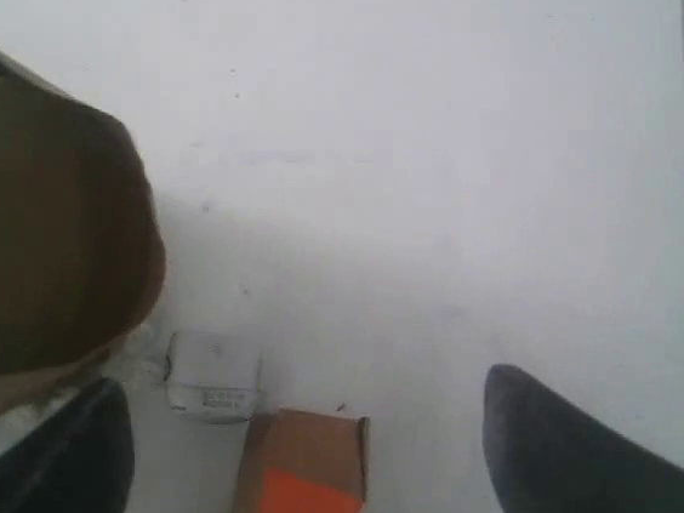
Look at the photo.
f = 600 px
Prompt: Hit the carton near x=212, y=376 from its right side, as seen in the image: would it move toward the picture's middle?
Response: no

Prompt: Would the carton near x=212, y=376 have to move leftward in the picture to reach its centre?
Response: no

